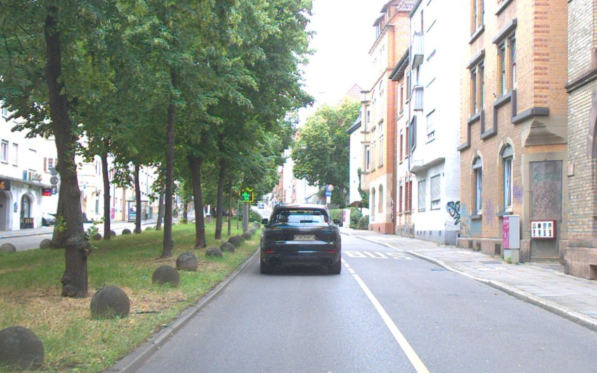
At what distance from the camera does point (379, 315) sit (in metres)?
11.9

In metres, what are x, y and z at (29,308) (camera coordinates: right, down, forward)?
(-3.53, 1.53, 10.70)

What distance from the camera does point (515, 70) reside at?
26.1 m

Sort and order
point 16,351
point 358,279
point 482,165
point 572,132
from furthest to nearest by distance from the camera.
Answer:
point 482,165, point 572,132, point 358,279, point 16,351

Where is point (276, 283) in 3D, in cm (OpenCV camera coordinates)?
(-46, 195, 1688)

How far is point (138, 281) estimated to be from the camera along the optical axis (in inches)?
564

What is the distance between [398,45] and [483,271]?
37.8 metres

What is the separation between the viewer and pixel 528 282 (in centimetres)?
1709

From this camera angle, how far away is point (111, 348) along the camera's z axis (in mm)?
8035

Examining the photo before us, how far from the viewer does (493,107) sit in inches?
1112

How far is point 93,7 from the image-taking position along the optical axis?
11080mm

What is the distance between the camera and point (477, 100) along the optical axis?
3074cm

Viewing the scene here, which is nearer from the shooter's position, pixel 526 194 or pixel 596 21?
pixel 596 21

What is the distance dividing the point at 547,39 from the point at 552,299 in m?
11.3

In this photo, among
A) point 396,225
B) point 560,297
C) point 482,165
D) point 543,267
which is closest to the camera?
point 560,297

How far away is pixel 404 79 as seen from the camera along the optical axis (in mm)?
51743

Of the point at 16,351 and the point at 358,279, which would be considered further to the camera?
the point at 358,279

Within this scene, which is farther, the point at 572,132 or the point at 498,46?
the point at 498,46

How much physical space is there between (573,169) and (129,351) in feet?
47.9

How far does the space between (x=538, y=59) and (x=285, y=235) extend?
977 cm

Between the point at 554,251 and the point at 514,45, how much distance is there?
22.2 ft

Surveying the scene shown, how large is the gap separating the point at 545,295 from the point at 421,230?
28602 mm

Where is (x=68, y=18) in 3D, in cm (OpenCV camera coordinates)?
(-329, -228, 1174)
